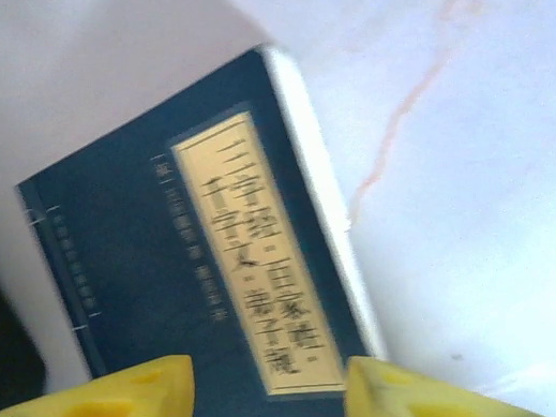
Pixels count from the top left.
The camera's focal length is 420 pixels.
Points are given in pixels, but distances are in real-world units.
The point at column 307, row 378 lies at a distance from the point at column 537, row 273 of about 0.08 metres.
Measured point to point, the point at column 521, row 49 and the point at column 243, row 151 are 0.08 metres apart.
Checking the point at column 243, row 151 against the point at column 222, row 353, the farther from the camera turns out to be the point at column 222, row 353.
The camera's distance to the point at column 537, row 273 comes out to 0.12 metres.
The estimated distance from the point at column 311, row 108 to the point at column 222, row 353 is 0.09 metres.
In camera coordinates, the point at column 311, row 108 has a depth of 0.13 metres.
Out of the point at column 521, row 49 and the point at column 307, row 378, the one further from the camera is the point at column 307, row 378.
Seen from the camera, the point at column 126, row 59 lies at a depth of 0.15 metres.
